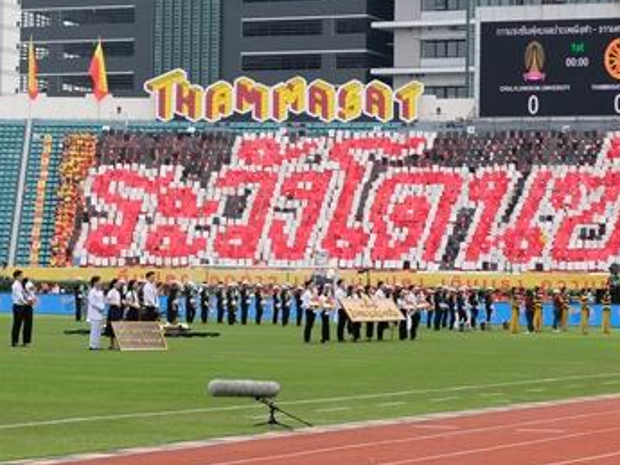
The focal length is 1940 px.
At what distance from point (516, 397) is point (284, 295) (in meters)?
42.9

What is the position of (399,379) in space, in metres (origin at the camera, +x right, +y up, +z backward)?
(1.64, -2.70, -35.66)

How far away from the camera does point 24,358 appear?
1645 inches

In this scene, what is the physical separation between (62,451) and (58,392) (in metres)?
10.3

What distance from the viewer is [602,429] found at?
79.7 feet

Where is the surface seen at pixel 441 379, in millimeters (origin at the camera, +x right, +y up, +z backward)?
(2420, -2721, -36038)

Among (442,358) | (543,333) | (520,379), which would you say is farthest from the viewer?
(543,333)

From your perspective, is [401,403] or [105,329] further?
[105,329]

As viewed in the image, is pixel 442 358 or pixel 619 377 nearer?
pixel 619 377

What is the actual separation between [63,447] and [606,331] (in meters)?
49.5

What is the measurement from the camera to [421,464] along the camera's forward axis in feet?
62.4

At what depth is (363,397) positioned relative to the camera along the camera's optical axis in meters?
30.3

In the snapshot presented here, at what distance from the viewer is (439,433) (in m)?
23.2

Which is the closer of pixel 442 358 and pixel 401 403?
pixel 401 403

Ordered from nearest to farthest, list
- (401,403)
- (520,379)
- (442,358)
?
(401,403) < (520,379) < (442,358)

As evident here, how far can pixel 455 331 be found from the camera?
69.3 m

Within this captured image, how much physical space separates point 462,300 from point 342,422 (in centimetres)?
4649

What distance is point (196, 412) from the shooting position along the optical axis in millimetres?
26112

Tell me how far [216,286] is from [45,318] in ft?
24.5

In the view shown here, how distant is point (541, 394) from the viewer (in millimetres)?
32345

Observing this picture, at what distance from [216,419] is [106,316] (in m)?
23.8

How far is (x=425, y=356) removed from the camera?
46.5 m

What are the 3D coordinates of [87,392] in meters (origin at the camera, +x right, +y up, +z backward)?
(-3.49, -2.50, -30.27)
